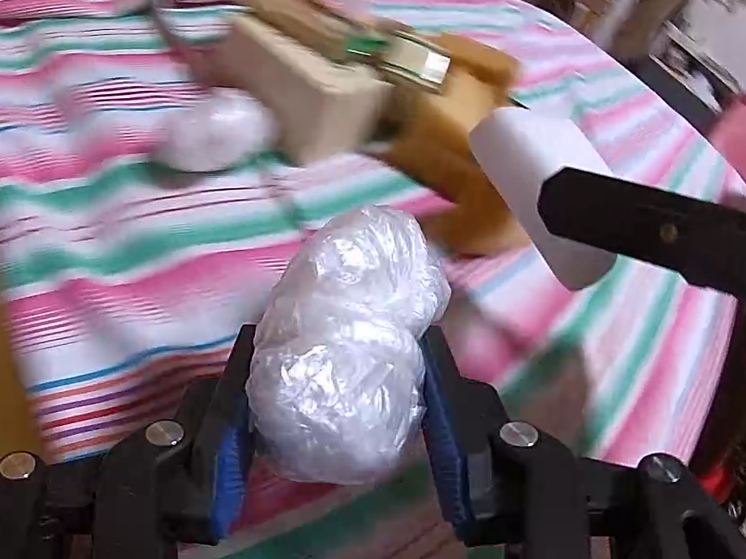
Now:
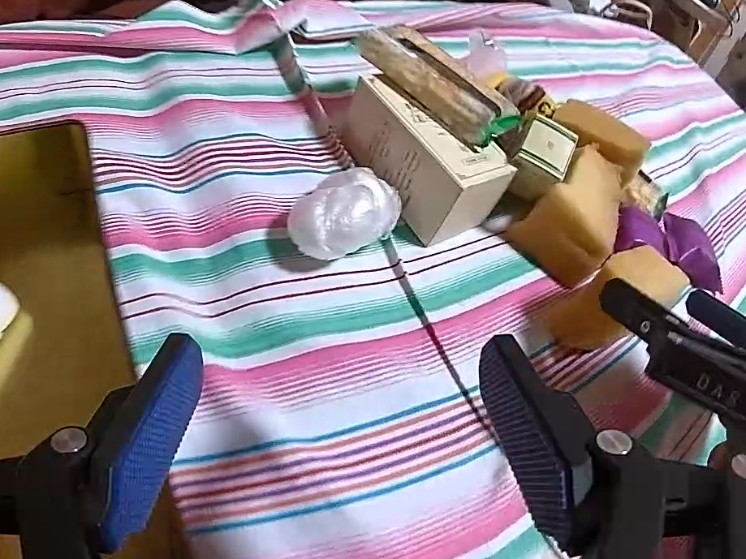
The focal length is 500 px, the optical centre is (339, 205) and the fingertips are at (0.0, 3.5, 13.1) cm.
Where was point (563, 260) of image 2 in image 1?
[448, 174]
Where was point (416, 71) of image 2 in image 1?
[277, 2]
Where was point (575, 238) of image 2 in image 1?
[456, 151]
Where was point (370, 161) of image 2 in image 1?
[242, 88]
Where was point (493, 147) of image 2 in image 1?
[361, 64]
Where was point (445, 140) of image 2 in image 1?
[311, 59]
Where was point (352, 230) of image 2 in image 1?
[226, 139]
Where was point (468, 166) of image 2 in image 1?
[336, 78]
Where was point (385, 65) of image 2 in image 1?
[249, 0]
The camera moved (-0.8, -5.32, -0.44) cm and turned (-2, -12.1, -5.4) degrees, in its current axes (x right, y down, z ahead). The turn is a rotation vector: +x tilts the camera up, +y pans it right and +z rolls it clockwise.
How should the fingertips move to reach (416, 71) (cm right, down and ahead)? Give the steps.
In image 1: (277, 2)
Lens distortion: too large to triangulate
Depth: about 27.8 cm
Right of the camera: about 4.4 cm
Down from the camera: about -7.7 cm
Offset = (right, down, depth) - fingertips = (4.4, -7.7, 27.8) - (0.0, 3.5, 13.1) = (4.4, -11.2, 14.7) cm
Between the fingers? no
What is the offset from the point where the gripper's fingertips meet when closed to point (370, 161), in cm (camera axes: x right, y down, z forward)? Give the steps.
In image 1: (242, 88)
Lens distortion: small
Without the rotation = (242, 88) rotated by (2, 12.1, 5.4) degrees = (360, 68)
Disparity in y = 68 - 161 = -93 px
Pixels from centre = 68 - 205 = -137 px
Depth = (focal length * move down - pixels from centre * move ahead) / disparity = (500 * (-5.32) - (-137) * (-0.44)) / (-93) = (-2660 - 60.28) / (-93) = -2720.28 / (-93) = 29.3 cm
Right of the camera = (x - centre x) * depth / focal length = (370 - 339) * 29.3 / 500 = 1.8 cm
Down from the camera = (y - centre y) * depth / focal length = (161 - 205) * 29.3 / 500 = -2.6 cm
Offset = (right, down, depth) - fingertips = (1.8, -2.6, 29.3) - (0.0, 3.5, 13.1) = (1.8, -6.1, 16.2) cm
Between the fingers? no
